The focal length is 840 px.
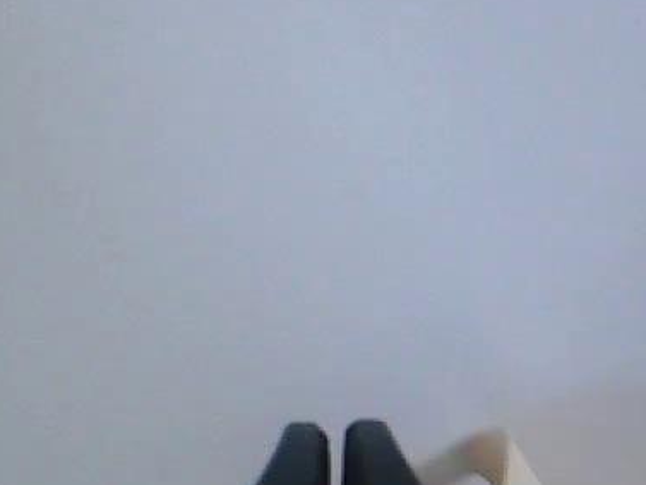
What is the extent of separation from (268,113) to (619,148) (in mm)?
257

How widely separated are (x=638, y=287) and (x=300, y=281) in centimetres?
25.3

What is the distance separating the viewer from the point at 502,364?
2.109ft

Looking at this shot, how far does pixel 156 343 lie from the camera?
2.020 feet

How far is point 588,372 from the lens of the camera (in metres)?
0.641

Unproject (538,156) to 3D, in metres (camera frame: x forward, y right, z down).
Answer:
(0.615, 0.158, -0.063)

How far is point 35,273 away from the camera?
23.63 inches

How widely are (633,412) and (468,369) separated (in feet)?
0.426

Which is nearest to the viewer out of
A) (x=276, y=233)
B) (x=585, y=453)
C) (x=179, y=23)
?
(x=179, y=23)

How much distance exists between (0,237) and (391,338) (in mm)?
289

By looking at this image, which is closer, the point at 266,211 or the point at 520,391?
the point at 266,211

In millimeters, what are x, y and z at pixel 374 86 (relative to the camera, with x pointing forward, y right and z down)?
(593, 36, -109)

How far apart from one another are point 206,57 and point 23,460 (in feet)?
1.057

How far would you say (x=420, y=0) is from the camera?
584 mm

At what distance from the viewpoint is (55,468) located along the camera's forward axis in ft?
2.065

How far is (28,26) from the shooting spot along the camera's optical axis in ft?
1.837

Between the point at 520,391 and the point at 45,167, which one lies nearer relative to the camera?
the point at 45,167

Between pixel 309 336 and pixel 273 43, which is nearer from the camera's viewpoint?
pixel 273 43

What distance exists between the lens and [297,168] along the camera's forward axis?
60.0 cm

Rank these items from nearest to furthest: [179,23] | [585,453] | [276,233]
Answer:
[179,23] → [276,233] → [585,453]

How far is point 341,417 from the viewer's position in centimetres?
64.8

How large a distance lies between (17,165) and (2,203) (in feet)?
0.094

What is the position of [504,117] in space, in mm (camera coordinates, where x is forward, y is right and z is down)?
(607, 131, -90)
